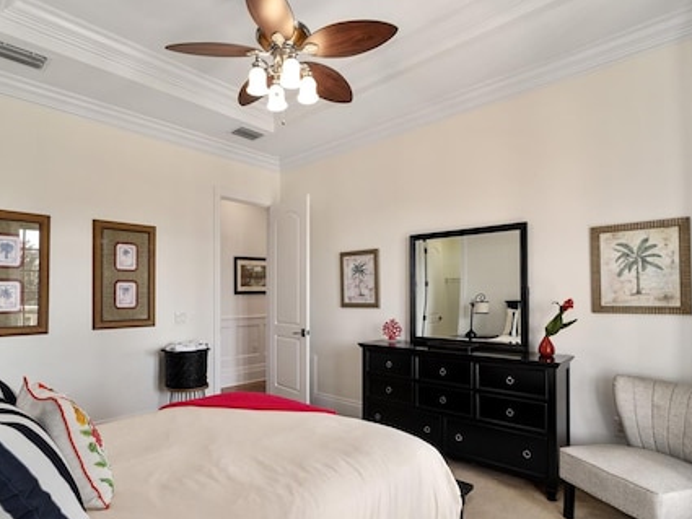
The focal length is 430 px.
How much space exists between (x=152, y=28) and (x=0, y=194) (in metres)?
1.64

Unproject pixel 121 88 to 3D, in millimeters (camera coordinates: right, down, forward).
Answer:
(-1754, -1313, 3303)

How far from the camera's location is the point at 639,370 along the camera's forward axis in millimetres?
2898

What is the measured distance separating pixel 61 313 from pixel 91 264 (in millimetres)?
471

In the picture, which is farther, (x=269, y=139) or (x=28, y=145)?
(x=269, y=139)

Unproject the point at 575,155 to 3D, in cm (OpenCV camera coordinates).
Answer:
(155, -70, 326)

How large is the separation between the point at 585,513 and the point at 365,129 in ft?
11.4

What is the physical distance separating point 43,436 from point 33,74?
10.1 ft

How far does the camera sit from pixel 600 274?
3076mm

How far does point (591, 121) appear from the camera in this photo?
3.22 metres

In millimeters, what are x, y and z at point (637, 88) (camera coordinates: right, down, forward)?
(1808, -1058, 3064)

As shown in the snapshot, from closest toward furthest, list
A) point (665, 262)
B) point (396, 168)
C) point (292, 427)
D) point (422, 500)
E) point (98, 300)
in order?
point (422, 500) < point (292, 427) < point (665, 262) < point (98, 300) < point (396, 168)

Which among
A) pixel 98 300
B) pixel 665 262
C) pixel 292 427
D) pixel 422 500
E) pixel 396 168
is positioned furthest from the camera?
pixel 396 168

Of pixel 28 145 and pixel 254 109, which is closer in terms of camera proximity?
pixel 28 145

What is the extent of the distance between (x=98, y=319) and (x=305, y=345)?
6.16 ft

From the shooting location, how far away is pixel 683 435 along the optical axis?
7.94 feet

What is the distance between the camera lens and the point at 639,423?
8.52 ft

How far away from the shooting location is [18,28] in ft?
8.52

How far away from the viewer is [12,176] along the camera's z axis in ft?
10.1

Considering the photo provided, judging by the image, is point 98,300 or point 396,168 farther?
point 396,168

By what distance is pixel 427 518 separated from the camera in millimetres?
1613

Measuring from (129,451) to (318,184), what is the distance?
3619mm

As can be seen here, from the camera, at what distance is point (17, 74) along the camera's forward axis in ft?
9.92
